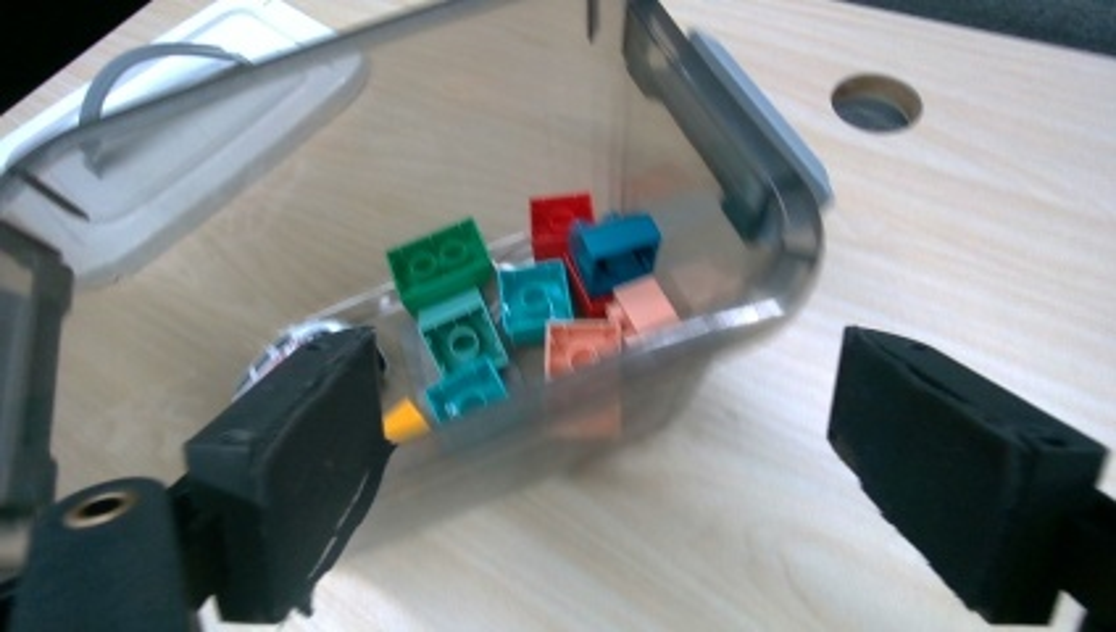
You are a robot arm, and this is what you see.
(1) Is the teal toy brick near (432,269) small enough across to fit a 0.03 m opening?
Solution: no
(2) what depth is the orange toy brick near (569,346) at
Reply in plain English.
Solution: 0.250 m.
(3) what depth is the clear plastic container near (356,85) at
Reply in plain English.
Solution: Somewhere near 0.222 m.
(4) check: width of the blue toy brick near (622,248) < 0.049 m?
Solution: yes
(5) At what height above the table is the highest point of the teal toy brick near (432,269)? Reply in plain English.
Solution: Its top is 0.029 m up.
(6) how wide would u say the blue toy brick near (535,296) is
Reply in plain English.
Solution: Around 0.032 m, I'd say.
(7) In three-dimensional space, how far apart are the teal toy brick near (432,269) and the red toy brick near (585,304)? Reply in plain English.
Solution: 0.077 m
